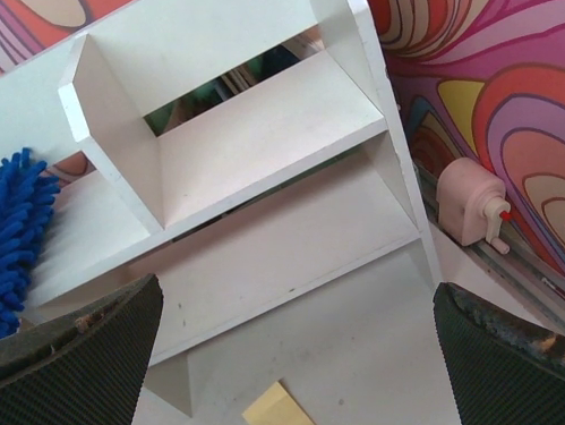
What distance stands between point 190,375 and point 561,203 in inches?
17.83

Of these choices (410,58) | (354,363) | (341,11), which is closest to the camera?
(341,11)

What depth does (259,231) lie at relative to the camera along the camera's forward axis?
48.7 cm

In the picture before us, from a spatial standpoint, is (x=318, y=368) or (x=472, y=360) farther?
(x=318, y=368)

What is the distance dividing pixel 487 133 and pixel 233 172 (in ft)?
0.917

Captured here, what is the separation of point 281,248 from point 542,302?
275mm

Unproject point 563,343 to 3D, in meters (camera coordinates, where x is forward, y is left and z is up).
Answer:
(0.088, -0.058, -0.027)

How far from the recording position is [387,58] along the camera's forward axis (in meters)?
0.591

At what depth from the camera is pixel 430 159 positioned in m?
0.647

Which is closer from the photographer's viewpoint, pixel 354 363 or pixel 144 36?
pixel 144 36

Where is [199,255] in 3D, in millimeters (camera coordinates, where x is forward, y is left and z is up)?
(500, 91, -48)

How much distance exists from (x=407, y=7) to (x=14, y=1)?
1.661 feet

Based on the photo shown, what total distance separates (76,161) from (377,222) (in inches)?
21.82

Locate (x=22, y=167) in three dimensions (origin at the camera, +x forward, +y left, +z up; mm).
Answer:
(402, 227, 39)

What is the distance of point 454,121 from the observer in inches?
20.33

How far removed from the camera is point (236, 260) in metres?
0.472

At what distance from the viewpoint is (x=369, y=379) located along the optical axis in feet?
1.480

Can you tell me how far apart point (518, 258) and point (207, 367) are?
39.2 cm

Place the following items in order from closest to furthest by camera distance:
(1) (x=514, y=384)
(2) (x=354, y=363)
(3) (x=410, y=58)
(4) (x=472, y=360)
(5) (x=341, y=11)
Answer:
(1) (x=514, y=384), (4) (x=472, y=360), (5) (x=341, y=11), (2) (x=354, y=363), (3) (x=410, y=58)

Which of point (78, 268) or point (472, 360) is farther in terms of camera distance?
point (78, 268)

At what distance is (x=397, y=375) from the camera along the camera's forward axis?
441mm

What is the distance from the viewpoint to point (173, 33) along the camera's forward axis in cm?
38.6

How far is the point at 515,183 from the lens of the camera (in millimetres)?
466
